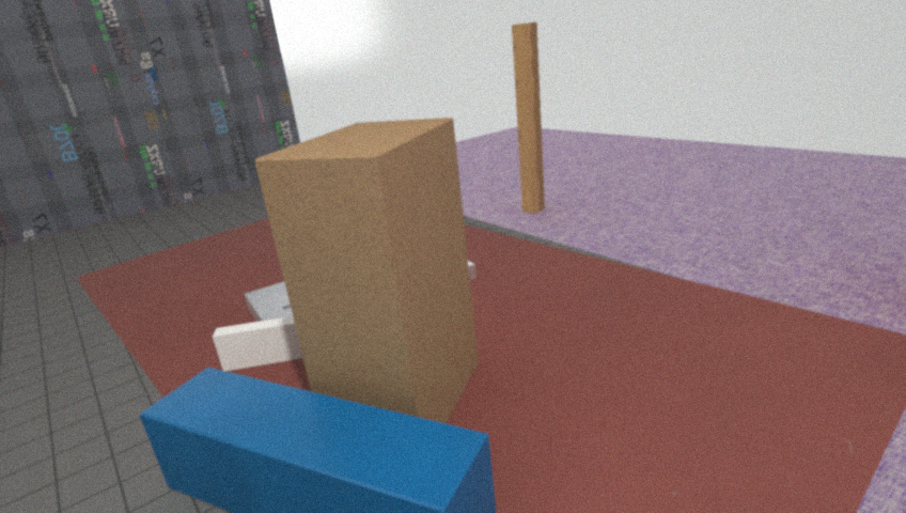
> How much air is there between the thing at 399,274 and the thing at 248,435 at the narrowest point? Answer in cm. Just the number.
1.1
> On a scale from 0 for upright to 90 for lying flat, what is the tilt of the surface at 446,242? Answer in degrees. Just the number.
0
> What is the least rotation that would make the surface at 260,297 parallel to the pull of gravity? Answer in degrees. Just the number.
90
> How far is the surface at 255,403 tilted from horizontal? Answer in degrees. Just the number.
0
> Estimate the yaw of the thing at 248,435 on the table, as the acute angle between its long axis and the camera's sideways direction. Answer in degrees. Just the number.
26
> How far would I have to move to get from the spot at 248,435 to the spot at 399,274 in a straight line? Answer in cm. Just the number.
8.4
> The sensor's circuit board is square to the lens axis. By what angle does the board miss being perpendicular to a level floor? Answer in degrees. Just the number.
22
